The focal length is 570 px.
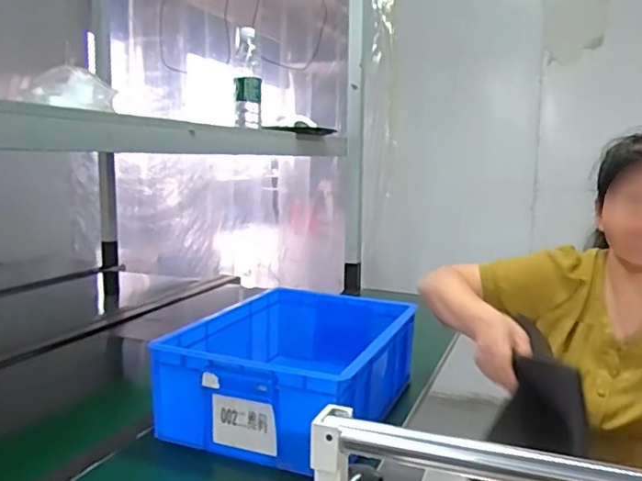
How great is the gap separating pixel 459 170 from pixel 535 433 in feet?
7.435

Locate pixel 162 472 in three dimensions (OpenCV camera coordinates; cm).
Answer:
(-23.3, 34.1, 86.0)

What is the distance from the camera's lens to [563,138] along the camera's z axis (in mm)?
2595

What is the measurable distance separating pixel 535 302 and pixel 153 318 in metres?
1.585

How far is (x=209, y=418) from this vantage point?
2.806ft

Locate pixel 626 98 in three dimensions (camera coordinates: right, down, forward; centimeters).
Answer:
(133.7, -62.1, 244.8)

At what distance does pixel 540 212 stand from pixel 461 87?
2.344 feet

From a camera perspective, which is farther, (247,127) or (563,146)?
(563,146)

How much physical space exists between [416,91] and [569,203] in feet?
2.985

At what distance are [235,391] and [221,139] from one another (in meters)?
0.525

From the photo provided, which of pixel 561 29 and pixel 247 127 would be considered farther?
pixel 561 29

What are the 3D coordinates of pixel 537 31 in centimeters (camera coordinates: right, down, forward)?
(91.3, -88.1, 237.9)

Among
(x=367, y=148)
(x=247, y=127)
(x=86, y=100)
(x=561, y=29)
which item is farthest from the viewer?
(x=367, y=148)

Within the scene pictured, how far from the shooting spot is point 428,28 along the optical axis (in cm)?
256.5

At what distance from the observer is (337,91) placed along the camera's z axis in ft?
9.144

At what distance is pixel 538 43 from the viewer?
2.412m

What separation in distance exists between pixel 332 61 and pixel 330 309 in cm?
180.2

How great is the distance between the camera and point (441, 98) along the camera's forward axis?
2743mm

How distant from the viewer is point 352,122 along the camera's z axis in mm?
1740

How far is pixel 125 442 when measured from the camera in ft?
3.127

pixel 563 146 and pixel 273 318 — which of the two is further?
pixel 563 146

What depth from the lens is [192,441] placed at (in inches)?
34.73

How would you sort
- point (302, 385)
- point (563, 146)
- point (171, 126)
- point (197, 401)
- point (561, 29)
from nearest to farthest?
1. point (302, 385)
2. point (197, 401)
3. point (171, 126)
4. point (561, 29)
5. point (563, 146)
